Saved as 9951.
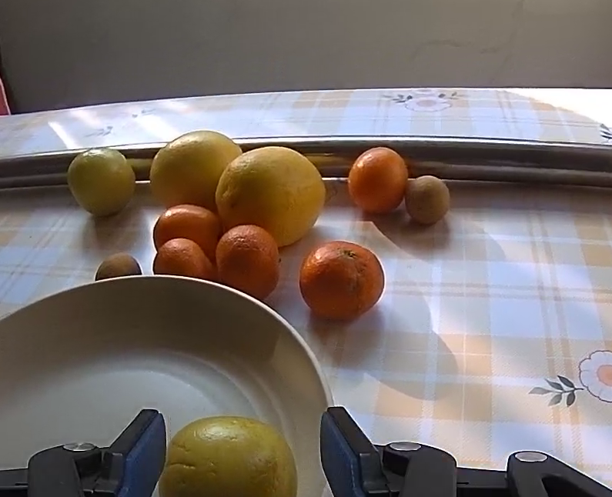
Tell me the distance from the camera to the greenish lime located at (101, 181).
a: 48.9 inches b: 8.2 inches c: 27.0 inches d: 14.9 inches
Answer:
d
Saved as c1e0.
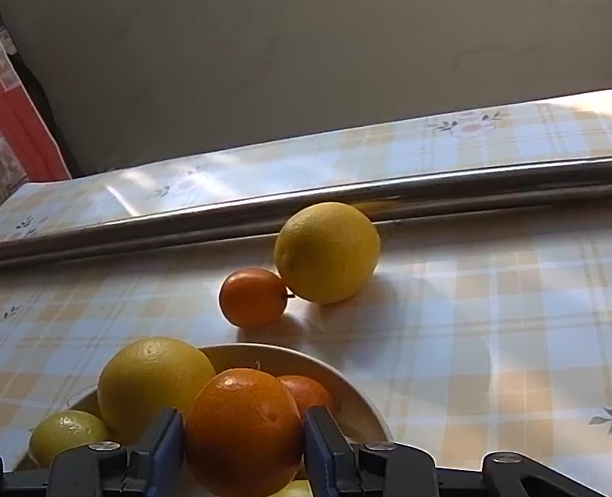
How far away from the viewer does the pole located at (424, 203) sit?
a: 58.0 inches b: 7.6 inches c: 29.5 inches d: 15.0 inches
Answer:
d
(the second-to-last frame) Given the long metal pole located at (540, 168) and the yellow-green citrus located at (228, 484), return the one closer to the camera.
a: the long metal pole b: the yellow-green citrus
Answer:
b
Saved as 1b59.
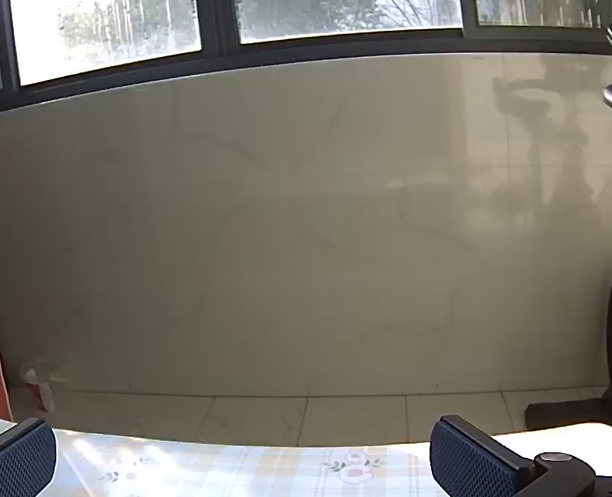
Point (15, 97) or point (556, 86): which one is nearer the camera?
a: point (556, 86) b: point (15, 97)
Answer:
a
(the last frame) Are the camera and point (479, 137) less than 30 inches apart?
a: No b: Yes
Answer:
a
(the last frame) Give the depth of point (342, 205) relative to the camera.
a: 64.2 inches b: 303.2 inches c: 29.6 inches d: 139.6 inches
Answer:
a
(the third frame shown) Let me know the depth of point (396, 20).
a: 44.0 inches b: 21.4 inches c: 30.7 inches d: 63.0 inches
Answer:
d
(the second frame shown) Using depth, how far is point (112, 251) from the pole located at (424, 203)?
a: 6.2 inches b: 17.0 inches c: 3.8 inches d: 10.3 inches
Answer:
d
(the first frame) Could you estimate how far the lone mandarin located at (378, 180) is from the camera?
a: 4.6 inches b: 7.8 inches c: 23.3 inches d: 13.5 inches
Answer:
d
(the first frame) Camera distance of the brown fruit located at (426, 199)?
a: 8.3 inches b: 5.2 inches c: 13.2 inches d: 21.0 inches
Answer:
c
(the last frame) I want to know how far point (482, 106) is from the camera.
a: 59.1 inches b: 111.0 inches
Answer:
a
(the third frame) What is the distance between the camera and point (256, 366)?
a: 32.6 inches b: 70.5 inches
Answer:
b
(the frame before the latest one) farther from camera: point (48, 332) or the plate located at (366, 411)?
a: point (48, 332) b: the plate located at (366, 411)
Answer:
a
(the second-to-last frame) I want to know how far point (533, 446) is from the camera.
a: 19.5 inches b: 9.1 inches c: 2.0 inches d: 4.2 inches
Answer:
b
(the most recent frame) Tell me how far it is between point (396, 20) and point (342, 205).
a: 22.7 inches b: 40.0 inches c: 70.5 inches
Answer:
a
